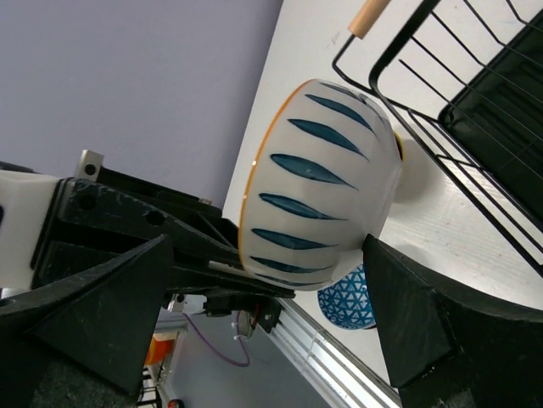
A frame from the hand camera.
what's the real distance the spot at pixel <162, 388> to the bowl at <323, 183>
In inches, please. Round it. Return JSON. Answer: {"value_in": 47}
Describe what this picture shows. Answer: A robot gripper is at a white bowl with dark blue-green leaf-shaped marks and an orange rim, with a blue-patterned dish and a black wire rack on the white surface nearby.
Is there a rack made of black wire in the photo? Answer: Yes, a black wire rack is in view.
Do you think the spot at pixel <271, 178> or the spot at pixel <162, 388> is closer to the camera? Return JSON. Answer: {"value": "spot at pixel <271, 178>"}
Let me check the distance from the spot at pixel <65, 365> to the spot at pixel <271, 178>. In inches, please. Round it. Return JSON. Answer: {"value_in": 3}
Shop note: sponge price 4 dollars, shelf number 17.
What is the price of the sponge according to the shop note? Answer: The sponge costs 4 dollars.
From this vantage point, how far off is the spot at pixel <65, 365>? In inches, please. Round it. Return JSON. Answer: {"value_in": 3}
